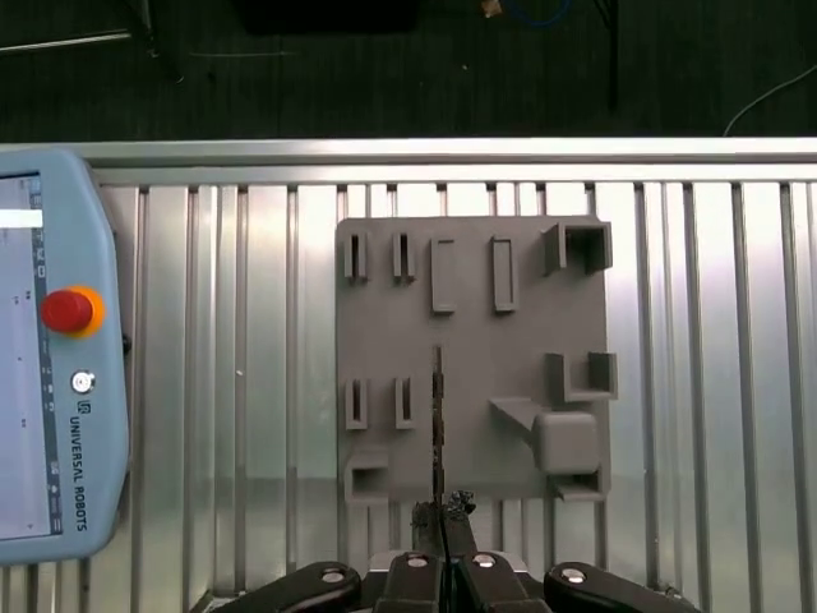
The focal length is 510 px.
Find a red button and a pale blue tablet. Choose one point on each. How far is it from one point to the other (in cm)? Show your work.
Red button: pixel (67, 309), depth: about 33.7 cm
Pale blue tablet: pixel (51, 433), depth: about 35.6 cm
Difference across the image: about 9.1 cm
Depth difference = 35.6 - 33.7 = 1.9 cm
Straight-line distance = sqrt(difference across the image^2 + depth difference^2) = sqrt(9.1^2 + 1.9^2) = 9.3 cm
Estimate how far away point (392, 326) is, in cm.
38.8
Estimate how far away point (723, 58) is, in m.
1.25
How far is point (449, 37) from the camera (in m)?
1.24
